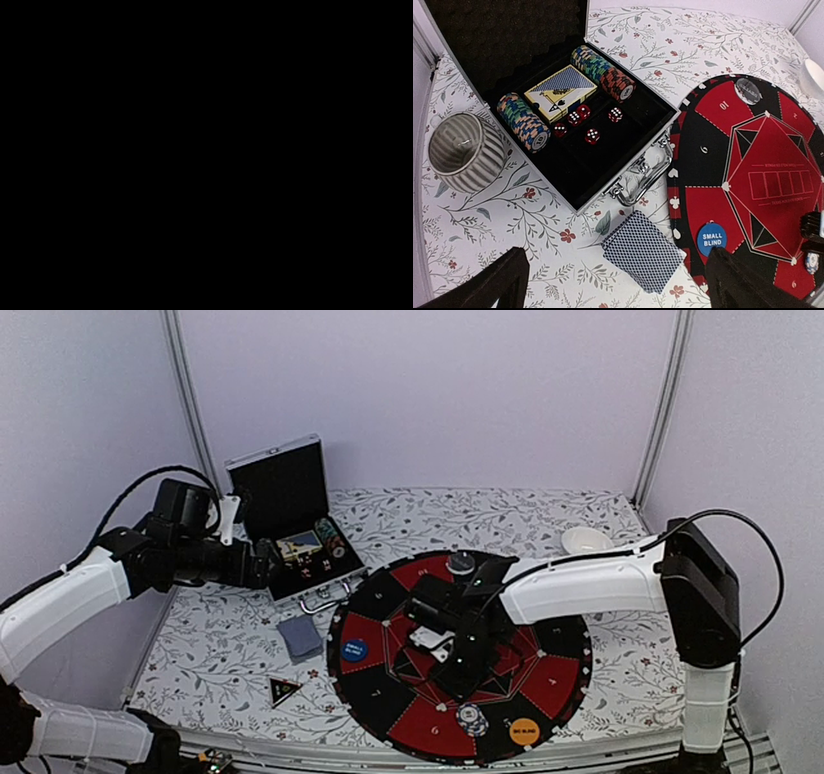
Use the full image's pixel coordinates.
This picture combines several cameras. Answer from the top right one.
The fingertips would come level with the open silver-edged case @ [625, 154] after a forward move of 17.8 cm.
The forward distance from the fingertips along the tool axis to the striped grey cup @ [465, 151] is 18.6 cm.
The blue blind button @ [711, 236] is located 22.9 cm from the end effector's fingertips.
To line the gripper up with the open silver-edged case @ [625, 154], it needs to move 0.9 cm right.
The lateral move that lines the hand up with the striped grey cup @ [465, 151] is 22.9 cm left.
